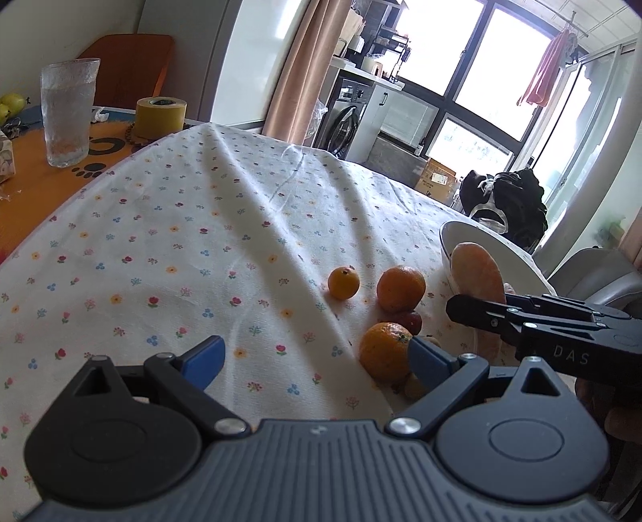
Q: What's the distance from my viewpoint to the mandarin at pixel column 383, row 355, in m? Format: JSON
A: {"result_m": 0.177}
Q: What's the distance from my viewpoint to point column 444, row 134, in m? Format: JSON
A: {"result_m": 2.410}
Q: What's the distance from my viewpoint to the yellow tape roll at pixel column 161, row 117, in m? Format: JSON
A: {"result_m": 0.340}
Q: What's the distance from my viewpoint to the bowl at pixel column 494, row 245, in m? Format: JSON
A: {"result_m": 0.372}
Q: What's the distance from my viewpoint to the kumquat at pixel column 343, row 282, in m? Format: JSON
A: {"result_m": 0.227}
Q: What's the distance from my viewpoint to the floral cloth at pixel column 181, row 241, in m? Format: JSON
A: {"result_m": 0.219}
